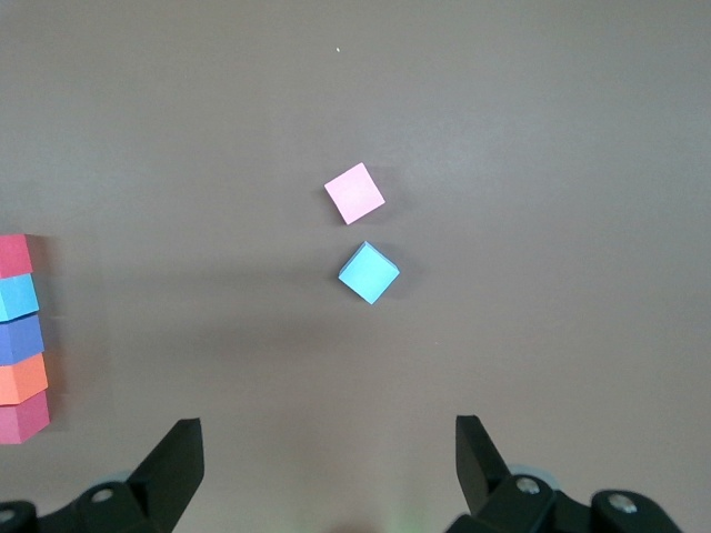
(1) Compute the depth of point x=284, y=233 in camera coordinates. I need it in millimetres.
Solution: The depth is 641 millimetres.
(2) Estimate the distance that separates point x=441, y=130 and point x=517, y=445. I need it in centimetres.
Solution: They're about 50.6 centimetres apart.
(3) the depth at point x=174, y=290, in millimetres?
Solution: The depth is 657 millimetres.
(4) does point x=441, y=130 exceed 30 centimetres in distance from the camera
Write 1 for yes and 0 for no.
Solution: 1
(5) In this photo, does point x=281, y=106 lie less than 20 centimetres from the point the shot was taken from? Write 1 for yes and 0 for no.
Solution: 0
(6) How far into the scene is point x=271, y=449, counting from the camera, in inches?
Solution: Depth: 27.4 inches.
